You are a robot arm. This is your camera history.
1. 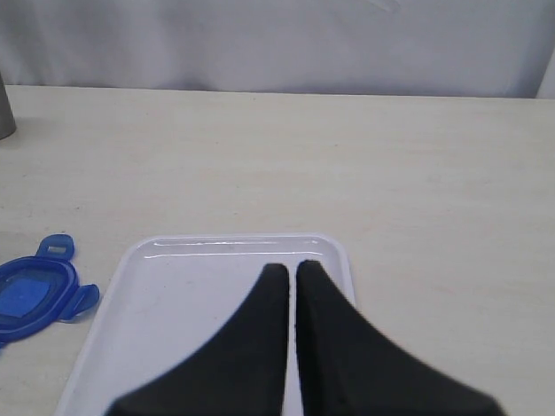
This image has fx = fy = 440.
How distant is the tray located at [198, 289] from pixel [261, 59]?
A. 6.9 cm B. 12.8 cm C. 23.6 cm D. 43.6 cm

D. 43.6 cm

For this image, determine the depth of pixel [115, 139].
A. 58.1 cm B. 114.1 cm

A. 58.1 cm

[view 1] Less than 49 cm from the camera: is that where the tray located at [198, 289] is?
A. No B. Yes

B. Yes

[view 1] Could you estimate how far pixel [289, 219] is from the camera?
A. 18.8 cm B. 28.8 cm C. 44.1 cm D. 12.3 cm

C. 44.1 cm

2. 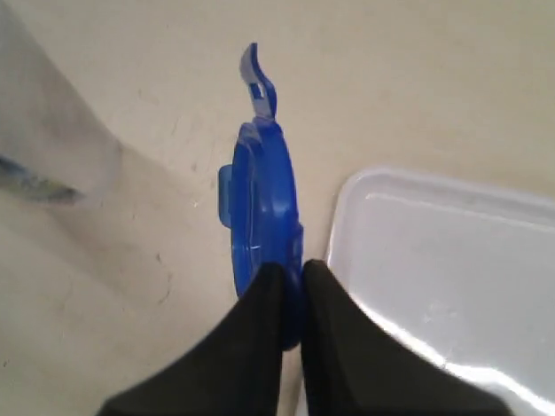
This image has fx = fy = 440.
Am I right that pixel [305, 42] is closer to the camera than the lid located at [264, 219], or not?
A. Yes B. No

B. No

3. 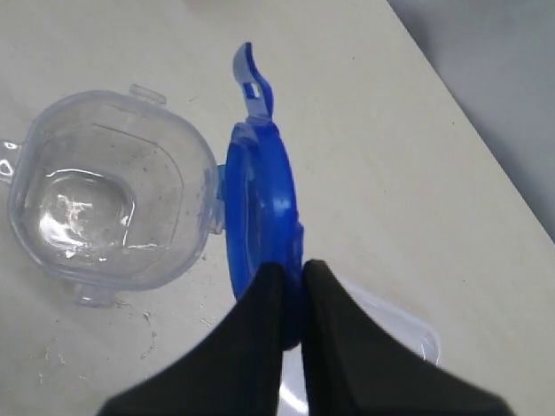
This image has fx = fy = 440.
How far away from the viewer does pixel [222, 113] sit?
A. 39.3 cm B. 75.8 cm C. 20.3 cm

A. 39.3 cm

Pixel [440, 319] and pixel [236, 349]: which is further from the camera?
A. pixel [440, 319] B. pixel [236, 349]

A. pixel [440, 319]

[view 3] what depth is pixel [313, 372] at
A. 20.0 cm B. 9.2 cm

B. 9.2 cm

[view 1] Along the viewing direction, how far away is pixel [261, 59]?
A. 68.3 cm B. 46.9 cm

A. 68.3 cm

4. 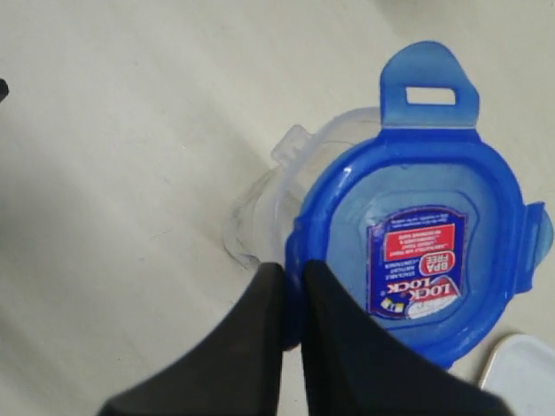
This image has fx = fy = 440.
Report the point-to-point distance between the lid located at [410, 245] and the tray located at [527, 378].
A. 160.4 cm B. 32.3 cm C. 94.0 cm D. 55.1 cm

B. 32.3 cm

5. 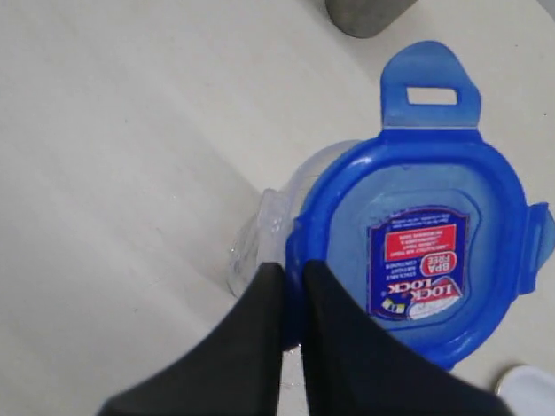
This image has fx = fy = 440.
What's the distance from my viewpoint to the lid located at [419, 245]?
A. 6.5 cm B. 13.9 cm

B. 13.9 cm

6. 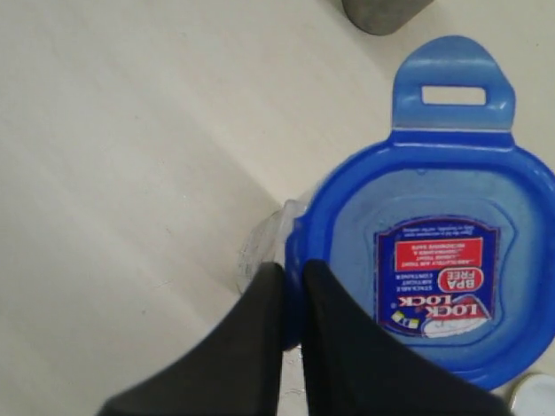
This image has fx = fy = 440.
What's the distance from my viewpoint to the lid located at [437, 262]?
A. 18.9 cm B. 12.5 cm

B. 12.5 cm

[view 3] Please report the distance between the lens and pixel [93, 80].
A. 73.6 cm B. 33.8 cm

B. 33.8 cm

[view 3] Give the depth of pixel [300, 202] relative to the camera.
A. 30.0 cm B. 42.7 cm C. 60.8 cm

B. 42.7 cm

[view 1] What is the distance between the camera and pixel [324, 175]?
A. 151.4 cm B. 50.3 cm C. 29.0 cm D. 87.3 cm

B. 50.3 cm

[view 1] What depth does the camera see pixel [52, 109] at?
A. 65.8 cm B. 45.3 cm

A. 65.8 cm

